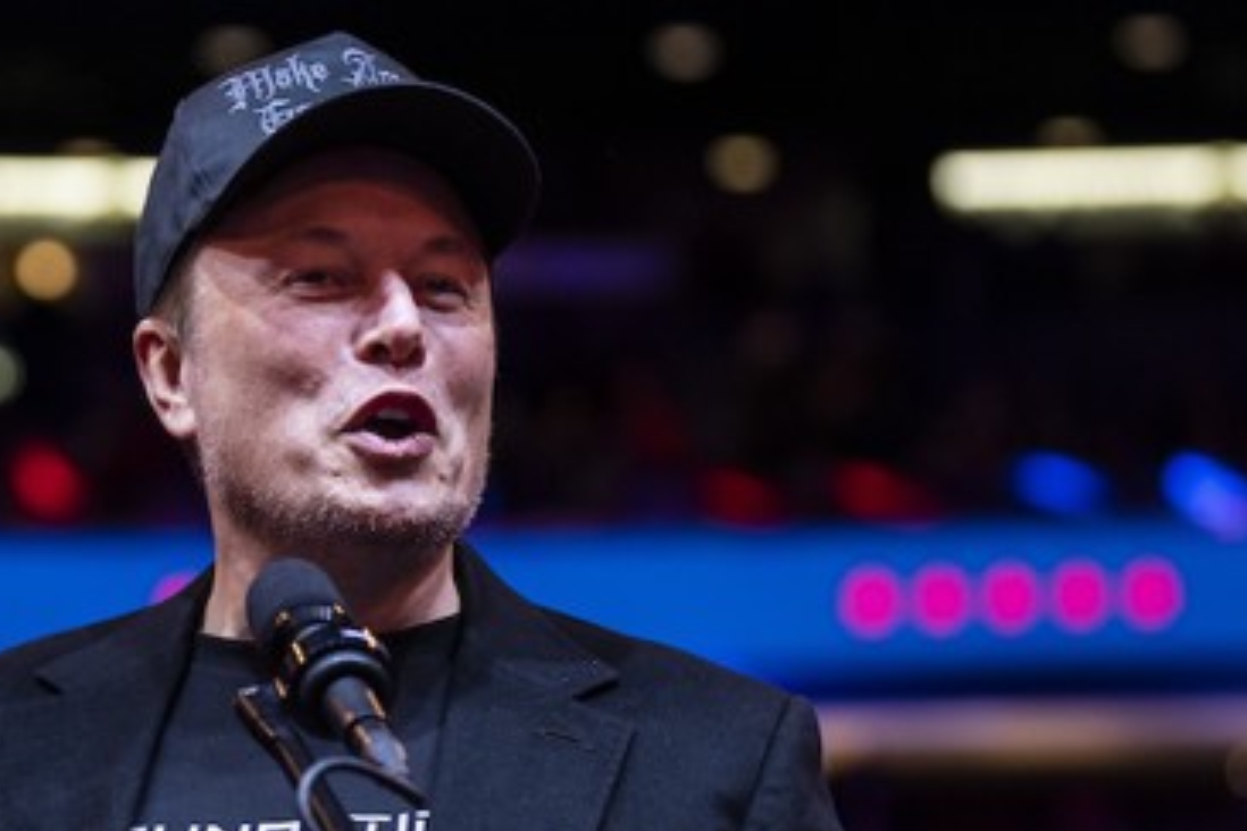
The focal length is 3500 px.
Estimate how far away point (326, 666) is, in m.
1.85
